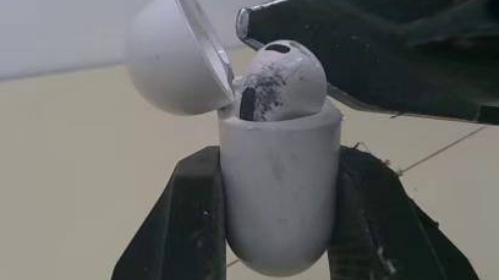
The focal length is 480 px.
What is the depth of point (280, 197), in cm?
7.3
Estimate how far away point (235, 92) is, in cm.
7.7
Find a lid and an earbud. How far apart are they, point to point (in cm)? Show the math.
Lid: pixel (179, 69), depth ~ 7.1 cm
Earbud: pixel (285, 81), depth ~ 7.8 cm
Gap across the image ~ 1.6 cm
Depth gap = 7.8 - 7.1 = 0.7 cm
Distance = sqrt(gap across the image**2 + depth gap**2) = sqrt(1.6**2 + 0.7**2) = 1.7 cm
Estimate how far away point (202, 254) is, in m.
0.06
